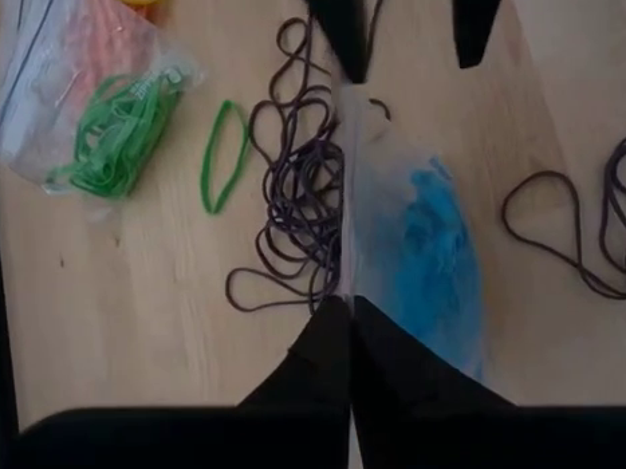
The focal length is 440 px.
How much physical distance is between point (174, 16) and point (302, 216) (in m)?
0.20

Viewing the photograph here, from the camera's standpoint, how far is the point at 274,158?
28.3 centimetres

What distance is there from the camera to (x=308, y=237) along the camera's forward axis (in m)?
0.27

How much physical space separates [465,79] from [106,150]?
0.24 m

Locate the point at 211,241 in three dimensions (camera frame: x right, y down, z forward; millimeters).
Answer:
(-71, 5, 304)

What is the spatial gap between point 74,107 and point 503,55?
291 millimetres

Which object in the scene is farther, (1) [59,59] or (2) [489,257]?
(1) [59,59]

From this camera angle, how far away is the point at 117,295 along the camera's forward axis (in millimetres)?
342

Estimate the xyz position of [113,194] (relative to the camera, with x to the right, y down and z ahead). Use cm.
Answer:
(-15.1, -3.0, 32.6)

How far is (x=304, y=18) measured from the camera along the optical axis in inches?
10.97

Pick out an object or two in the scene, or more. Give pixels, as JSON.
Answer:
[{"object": "clear bag", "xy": [410, 248]}]

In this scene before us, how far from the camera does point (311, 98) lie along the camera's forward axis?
27.1cm

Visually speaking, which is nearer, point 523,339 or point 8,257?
point 523,339

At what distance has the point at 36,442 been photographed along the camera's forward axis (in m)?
0.04

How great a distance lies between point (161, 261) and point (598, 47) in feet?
0.98

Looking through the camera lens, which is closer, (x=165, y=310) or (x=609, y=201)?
(x=609, y=201)

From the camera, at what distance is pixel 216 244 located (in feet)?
0.99

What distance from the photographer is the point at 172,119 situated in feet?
1.06
